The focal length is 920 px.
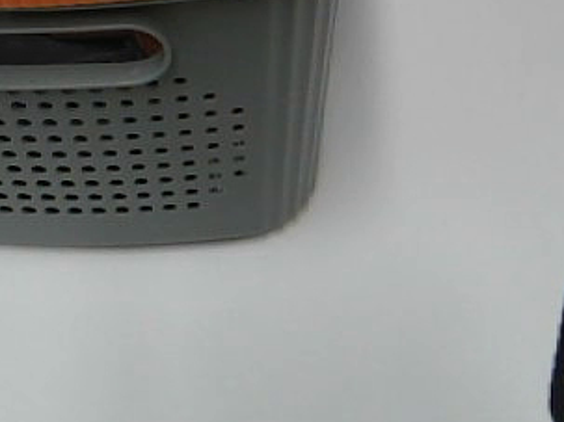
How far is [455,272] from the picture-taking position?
0.426 metres

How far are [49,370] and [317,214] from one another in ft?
0.466

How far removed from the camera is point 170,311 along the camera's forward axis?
0.410 m

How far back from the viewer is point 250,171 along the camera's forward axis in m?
0.382

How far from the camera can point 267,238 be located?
433 mm

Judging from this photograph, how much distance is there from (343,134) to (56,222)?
0.154 m

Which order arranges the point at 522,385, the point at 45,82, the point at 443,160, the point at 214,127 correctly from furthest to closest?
the point at 443,160 → the point at 522,385 → the point at 214,127 → the point at 45,82

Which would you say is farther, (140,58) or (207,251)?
(207,251)

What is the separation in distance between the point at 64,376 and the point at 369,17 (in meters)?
0.263

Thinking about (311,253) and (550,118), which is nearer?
(311,253)

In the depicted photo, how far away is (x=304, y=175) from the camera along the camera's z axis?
412 mm

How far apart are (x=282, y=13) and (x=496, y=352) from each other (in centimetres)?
18.1

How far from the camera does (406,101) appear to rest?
1.592ft

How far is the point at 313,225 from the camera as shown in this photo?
43.9cm

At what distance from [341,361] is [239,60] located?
0.145 meters

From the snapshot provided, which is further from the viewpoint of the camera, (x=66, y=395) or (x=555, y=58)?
(x=555, y=58)

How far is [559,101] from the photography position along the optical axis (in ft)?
1.596

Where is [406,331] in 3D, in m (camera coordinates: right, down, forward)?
(0.052, 0.051, 0.408)

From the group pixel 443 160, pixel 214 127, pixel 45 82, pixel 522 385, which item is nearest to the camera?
pixel 45 82

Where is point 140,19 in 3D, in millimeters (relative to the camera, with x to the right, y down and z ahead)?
(-46, -62, 291)

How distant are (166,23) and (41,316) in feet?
0.560

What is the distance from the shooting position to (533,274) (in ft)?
1.397

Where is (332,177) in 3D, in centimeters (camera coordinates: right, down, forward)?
(2.4, -1.7, 45.5)
